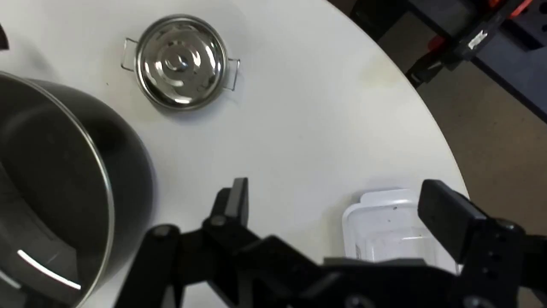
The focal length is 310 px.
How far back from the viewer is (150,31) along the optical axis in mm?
335

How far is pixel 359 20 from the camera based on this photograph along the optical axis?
0.63m

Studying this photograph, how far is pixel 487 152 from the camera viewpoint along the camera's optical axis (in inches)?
43.26

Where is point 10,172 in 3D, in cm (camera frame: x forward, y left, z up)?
(38.7, 32.6, -2.1)

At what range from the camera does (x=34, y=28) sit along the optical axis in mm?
387

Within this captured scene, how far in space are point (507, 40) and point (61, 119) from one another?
492 mm

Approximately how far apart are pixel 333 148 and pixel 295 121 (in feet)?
0.18

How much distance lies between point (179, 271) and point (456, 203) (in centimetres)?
11.3

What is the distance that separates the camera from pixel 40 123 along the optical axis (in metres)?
0.38

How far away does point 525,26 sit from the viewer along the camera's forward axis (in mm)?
296

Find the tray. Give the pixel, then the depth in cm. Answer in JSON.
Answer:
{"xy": [386, 198], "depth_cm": 34.2}

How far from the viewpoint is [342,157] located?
0.36m

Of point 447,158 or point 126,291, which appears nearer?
point 126,291

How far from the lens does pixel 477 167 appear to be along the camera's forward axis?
1.11 m

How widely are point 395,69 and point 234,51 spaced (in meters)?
0.18

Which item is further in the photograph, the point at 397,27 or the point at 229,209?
the point at 397,27

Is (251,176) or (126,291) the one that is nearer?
(126,291)

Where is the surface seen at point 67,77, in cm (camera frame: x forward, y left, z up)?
(39.1, 25.8, 9.7)
